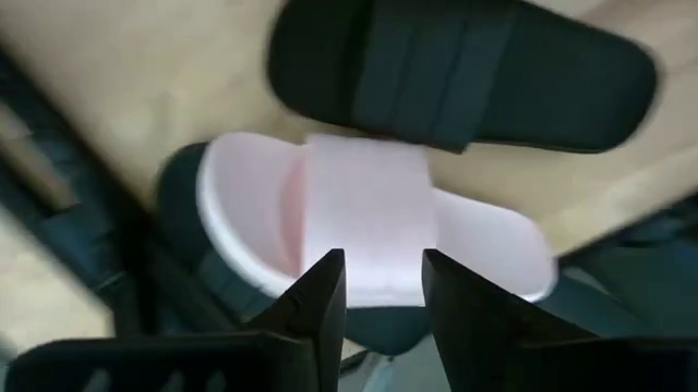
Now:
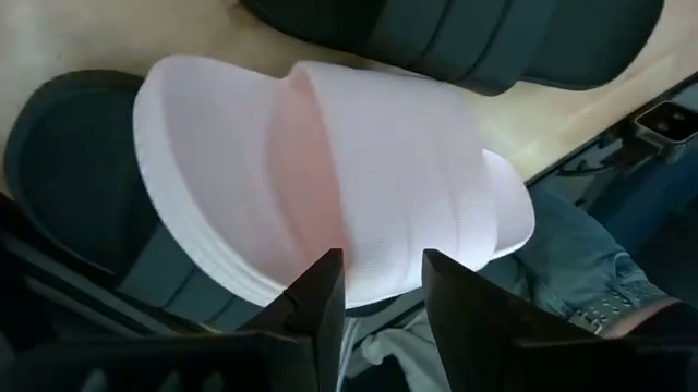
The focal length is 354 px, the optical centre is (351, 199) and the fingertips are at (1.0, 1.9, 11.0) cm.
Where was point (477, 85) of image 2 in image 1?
[444, 146]
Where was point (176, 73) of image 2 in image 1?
[230, 144]
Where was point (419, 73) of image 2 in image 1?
[397, 138]
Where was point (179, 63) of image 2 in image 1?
[233, 137]
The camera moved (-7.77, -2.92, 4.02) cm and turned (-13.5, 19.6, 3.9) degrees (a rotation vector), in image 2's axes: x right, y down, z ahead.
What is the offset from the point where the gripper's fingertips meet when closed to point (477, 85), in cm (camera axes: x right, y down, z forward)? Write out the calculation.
Match in image 1: (444, 146)
Lens distortion: small
Without the rotation = (444, 146) rotated by (13.5, -19.6, -3.9) degrees = (315, 56)
Shift in x = 315 - 477 = -162 px
Pixels from centre = 315 - 351 = -36 px
Depth = (focal length * move right - pixels from centre * move ahead) / shift = (354 * (-7.77) - (-36) * 4.02) / (-162) = (-2750.58 - (-144.72)) / (-162) = -2605.86 / (-162) = 16.1 cm
Right of the camera = (x - centre x) * depth / focal length = (477 - 351) * 16.1 / 354 = 5.7 cm
Down from the camera = (y - centre y) * depth / focal length = (85 - 199) * 16.1 / 354 = -5.2 cm
From the fingertips = (right, down, depth) - fingertips = (5.7, -5.2, 16.1) - (1.0, 1.9, 11.0) = (4.7, -7.1, 5.1) cm
Between the fingers? no
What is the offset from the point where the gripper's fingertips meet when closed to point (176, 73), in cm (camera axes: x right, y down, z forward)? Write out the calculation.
Match in image 1: (230, 144)
Lens distortion: small
Without the rotation = (230, 144) rotated by (13.5, -19.6, -3.9) degrees = (44, 46)
Shift in x = 44 - 176 = -132 px
Pixels from centre = 44 - 351 = -307 px
Depth = (focal length * move right - pixels from centre * move ahead) / shift = (354 * (-7.77) - (-307) * 4.02) / (-132) = (-2750.58 - (-1234.14)) / (-132) = -1516.44 / (-132) = 11.5 cm
Right of the camera ≈ -5.8 cm
Down from the camera ≈ -4.2 cm
From the fingertips = (right, down, depth) - fingertips = (-5.8, -4.2, 11.5) - (1.0, 1.9, 11.0) = (-6.8, -6.1, 0.5) cm
Between the fingers? no
